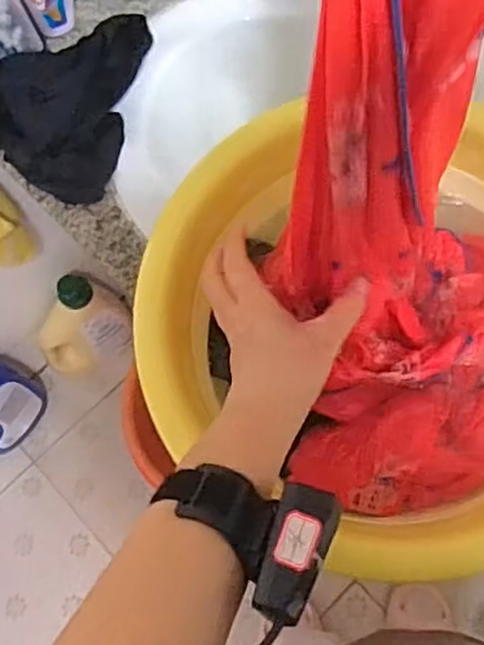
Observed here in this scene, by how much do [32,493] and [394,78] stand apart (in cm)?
132.9

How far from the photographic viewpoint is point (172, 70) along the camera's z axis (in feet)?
2.677

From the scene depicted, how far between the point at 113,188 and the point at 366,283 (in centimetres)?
39.6

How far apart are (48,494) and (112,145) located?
88.4cm

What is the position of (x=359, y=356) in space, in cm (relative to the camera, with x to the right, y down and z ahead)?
(9.2, 2.7, 54.0)

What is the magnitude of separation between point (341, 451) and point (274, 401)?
0.487ft

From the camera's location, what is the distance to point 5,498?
4.714 ft

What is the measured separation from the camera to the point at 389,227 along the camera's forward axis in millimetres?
411

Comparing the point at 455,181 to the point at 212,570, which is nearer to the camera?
the point at 212,570

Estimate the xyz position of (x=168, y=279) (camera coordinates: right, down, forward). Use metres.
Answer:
(-0.058, -0.035, 0.559)

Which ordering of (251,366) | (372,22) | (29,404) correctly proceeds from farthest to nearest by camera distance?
(29,404) → (251,366) → (372,22)

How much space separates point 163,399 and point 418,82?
1.043ft

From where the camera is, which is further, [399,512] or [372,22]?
[399,512]

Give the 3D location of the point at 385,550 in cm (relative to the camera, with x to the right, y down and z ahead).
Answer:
(10.9, 17.2, 52.9)

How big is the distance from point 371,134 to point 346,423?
0.303m

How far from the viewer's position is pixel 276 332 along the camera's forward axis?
45.4 cm

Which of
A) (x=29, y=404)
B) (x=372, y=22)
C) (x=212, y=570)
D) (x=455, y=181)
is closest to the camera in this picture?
(x=372, y=22)

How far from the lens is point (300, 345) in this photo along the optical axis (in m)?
0.450

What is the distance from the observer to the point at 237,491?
393 mm

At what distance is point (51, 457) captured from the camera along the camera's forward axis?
4.744ft

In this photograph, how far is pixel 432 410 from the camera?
57.2cm

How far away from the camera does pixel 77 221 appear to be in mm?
772
